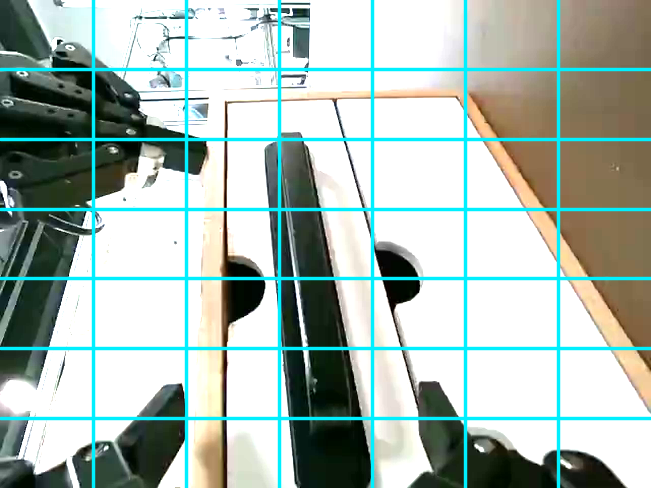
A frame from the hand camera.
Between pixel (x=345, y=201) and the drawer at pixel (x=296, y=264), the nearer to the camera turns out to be the drawer at pixel (x=296, y=264).
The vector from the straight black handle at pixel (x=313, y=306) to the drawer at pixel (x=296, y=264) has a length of 0.8 in.
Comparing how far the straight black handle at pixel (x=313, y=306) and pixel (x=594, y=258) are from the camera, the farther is pixel (x=594, y=258).
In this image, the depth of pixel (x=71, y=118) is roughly 8.5 in.
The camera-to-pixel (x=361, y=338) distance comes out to 7.3 in.
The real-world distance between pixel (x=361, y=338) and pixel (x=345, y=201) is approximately 3.5 in.
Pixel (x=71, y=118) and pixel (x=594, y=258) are 11.6 in apart.
